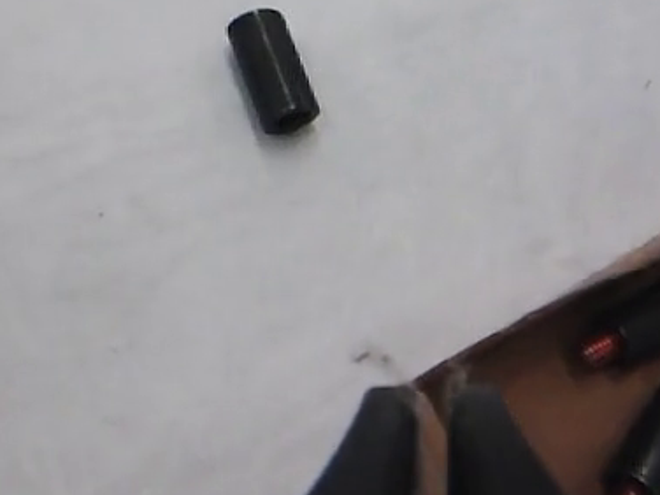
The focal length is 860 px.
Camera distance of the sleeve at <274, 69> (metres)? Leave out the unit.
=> 0.223
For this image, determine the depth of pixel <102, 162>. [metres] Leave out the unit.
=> 0.227
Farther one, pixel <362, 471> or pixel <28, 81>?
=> pixel <28, 81>
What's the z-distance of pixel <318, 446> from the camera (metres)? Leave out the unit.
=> 0.218
